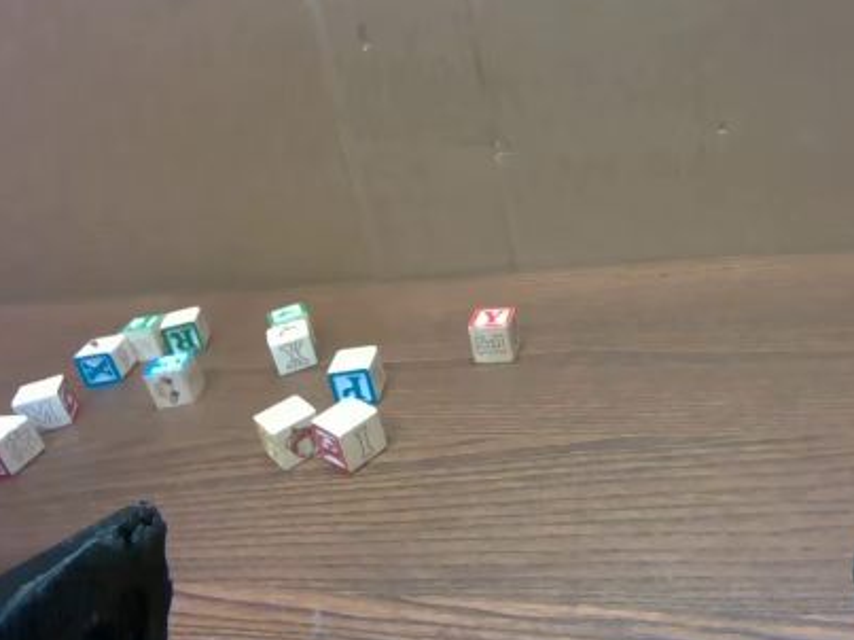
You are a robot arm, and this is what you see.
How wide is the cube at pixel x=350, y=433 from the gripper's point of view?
The cube at pixel x=350, y=433: about 0.042 m.
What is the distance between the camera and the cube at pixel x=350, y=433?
Its depth is about 0.412 m.
